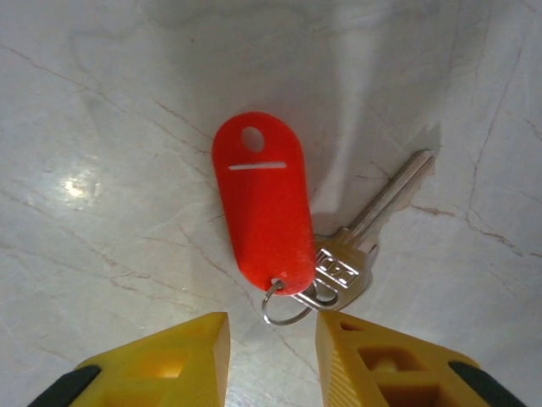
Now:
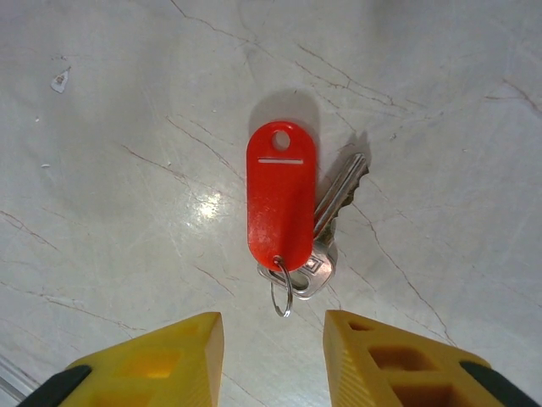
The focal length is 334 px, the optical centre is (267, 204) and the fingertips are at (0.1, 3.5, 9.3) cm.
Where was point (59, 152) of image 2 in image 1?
out of view
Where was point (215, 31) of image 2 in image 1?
[38, 69]
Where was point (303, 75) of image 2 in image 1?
[164, 137]
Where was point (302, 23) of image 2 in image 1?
[161, 76]
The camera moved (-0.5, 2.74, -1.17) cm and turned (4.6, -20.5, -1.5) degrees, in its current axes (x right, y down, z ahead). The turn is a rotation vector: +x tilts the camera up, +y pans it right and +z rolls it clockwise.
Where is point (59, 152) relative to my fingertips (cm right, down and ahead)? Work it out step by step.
Same point in image 1: out of view, so can't triangulate
Estimated depth ≈ 12.8 cm
Right of the camera = (x − centre x) × depth / focal length = (59 − 267) × 12.8 / 334 = -8.0 cm
Down from the camera = (y − centre y) × depth / focal length = (152 − 204) × 12.8 / 334 = -2.0 cm
From the fingertips = (right, down, depth) − fingertips = (-8.0, -2.0, 12.8) − (0.1, 3.5, 9.3) = (-8.1, -5.5, 3.5) cm
Would closing now pinch that exact spot? no
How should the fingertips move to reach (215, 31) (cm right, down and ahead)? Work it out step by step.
Same point in image 1: (38, 69)
Lens distortion: small
With the camera's turn undone = (38, 69) rotated by (-4.6, 20.5, 1.5) degrees = (190, 113)
Disparity in y = 113 − 31 = 82 px
Pixels from centre = 113 − 204 = -91 px
Depth = (focal length × move down − pixels from centre × move ahead) / disparity = (334 × 2.74 − (-91) × (-1.17)) / 82 = (915.16 − 106.47) / 82 = 808.69 / 82 = 9.9 cm
Right of the camera = (x − centre x) × depth / focal length = (215 − 267) × 9.9 / 334 = -1.5 cm
Down from the camera = (y − centre y) × depth / focal length = (31 − 204) × 9.9 / 334 = -5.1 cm
From the fingertips = (right, down, depth) − fingertips = (-1.5, -5.1, 9.9) − (0.1, 3.5, 9.3) = (-1.6, -8.6, 0.6) cm
Would closing now pinch that exact spot? no
